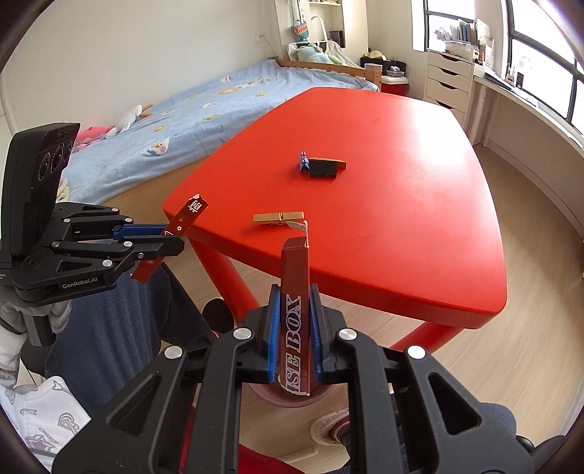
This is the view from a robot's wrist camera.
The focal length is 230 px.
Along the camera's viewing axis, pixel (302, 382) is 3.6 inches out.
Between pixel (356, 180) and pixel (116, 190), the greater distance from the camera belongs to pixel (116, 190).
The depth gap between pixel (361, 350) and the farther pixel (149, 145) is 25.5 inches.
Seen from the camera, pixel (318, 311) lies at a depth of 3.6 inches.
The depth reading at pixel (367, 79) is 33.6 inches.
